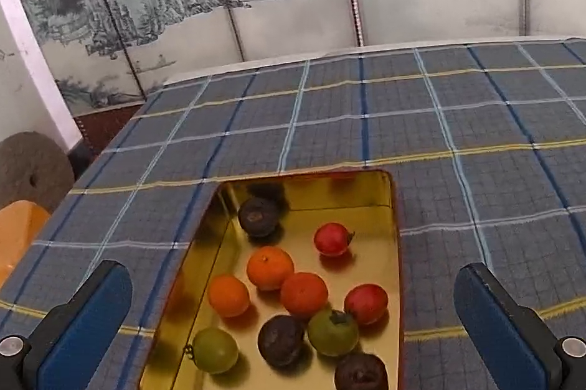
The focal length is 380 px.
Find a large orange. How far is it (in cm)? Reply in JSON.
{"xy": [270, 265], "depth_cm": 31.2}
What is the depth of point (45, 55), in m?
1.51
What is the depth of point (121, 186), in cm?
51.6
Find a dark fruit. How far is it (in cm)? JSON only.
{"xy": [360, 374], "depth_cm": 22.3}
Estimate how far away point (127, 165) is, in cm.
56.5
